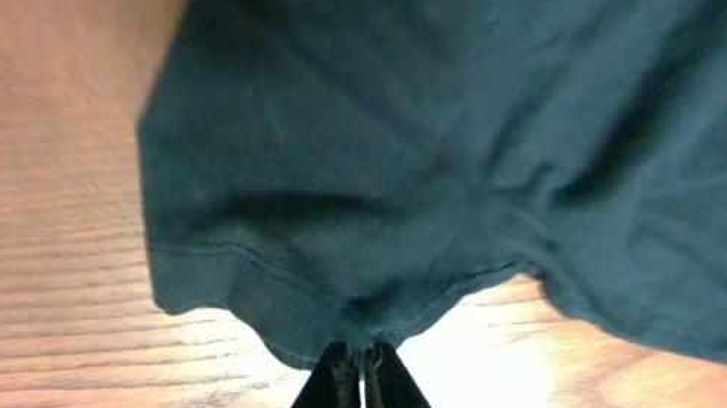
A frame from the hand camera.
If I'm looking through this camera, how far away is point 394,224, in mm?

182 millimeters or so.

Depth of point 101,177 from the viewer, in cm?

Looks like 16.3 centimeters.

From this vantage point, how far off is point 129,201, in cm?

Depth: 16.6 centimeters.

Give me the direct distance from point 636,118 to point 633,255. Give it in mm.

Straight line: 57 millimeters.

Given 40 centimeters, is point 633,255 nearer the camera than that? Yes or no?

Yes.

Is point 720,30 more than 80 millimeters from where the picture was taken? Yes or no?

Yes.

